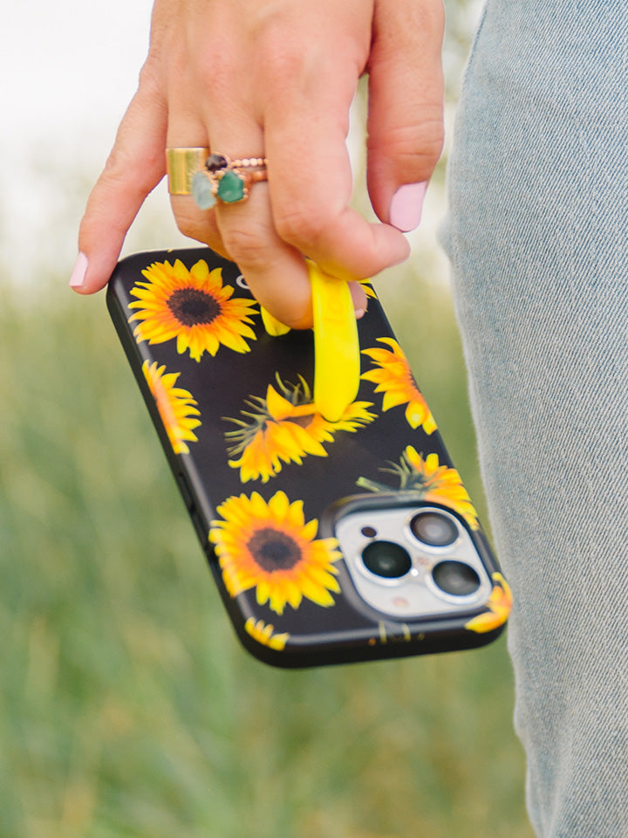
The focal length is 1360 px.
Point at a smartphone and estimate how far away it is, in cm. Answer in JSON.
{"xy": [305, 475], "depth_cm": 35.7}
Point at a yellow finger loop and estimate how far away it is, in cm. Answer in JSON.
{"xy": [333, 344], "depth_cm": 35.4}
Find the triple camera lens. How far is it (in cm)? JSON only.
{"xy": [432, 538], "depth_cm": 35.3}
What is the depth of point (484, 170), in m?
0.358
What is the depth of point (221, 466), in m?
0.353
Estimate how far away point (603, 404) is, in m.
0.320
